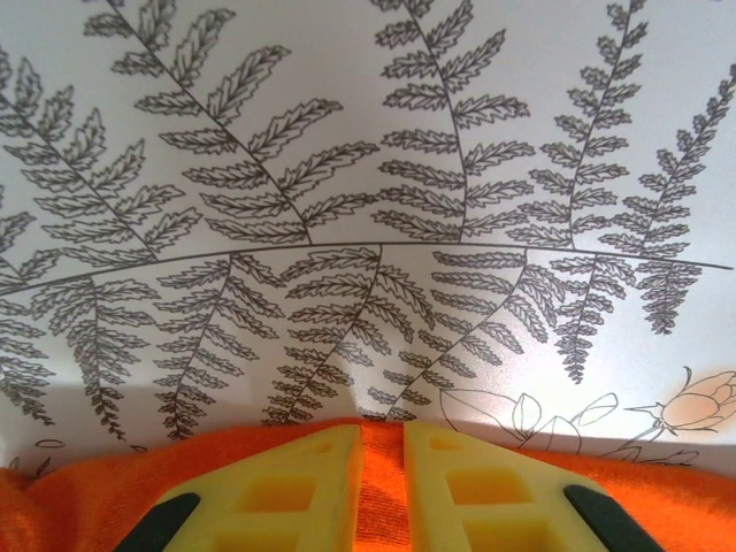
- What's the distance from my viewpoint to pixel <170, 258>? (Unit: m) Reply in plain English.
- The camera sees pixel <170, 258> at a depth of 0.072 meters.
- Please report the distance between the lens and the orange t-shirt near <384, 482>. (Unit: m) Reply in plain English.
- The orange t-shirt near <384, 482> appears at a camera distance of 0.092 meters.
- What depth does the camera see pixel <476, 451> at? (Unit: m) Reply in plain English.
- The z-distance from the camera to pixel <476, 451> is 0.074 meters.
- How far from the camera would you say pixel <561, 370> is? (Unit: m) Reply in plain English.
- The z-distance from the camera to pixel <561, 370> is 0.090 meters.
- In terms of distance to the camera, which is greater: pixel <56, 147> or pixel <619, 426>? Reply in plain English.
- For pixel <56, 147> versus pixel <619, 426>, the deeper object is pixel <619, 426>.
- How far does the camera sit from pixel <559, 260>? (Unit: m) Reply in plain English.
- The distance from the camera to pixel <559, 260> is 0.078 meters.
